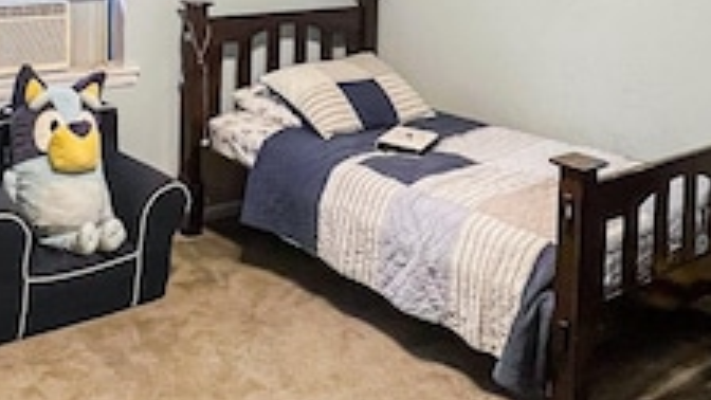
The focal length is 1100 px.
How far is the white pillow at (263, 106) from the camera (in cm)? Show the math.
Opposite edges: (232, 97), (300, 120)
Real size ≈ 30.0 cm
Apparent size = √((300 − 232)² + (120 − 97)²) = 72 px
Depth = focal length × real size / apparent size = 1100 × 30.0 / 72 = 458.3 cm
